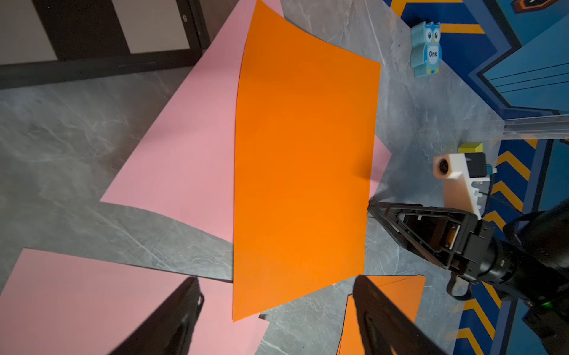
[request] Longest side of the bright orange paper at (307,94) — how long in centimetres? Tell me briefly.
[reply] Around 30.2 cm, longest side.
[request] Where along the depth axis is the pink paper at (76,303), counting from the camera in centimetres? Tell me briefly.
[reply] It's about 15.6 cm away.
